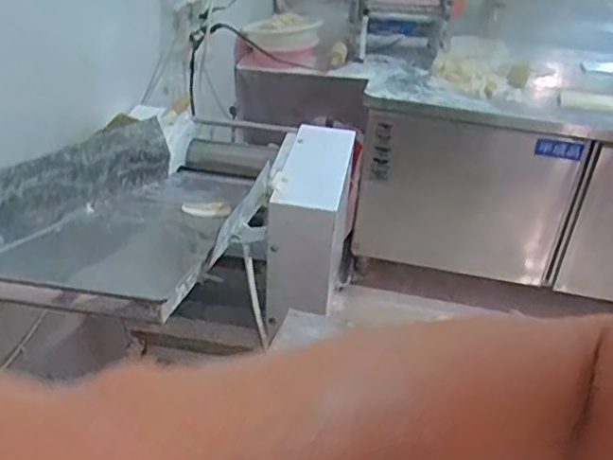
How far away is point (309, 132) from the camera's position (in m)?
1.454

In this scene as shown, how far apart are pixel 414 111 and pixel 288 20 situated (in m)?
0.542

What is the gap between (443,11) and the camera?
7.570 feet

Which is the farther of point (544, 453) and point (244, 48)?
point (244, 48)

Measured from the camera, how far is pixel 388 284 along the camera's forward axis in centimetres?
262.6

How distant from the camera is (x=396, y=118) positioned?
2195 mm

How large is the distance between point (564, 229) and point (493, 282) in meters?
0.370

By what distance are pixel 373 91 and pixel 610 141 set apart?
0.881 m

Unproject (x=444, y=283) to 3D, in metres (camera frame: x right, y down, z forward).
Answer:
(0.578, 0.224, 2.691)

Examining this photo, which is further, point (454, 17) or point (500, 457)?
point (454, 17)

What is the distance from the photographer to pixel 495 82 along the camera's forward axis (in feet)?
8.284

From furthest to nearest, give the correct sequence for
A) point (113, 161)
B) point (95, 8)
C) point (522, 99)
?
point (522, 99), point (95, 8), point (113, 161)

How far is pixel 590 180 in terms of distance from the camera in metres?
2.357

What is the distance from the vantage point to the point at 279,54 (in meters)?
2.231

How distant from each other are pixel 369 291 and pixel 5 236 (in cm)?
181.7

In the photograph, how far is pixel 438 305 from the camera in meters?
2.722

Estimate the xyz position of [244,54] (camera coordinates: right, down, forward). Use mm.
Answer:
(-217, -616, 2249)

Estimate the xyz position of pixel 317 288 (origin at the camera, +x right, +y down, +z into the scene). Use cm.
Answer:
(2.2, 11.9, 131.2)

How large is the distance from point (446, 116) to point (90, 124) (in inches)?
49.57

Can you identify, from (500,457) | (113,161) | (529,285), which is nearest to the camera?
(500,457)

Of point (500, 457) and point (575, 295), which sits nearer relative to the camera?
point (500, 457)

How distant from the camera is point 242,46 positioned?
2.240m

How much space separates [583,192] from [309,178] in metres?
1.444
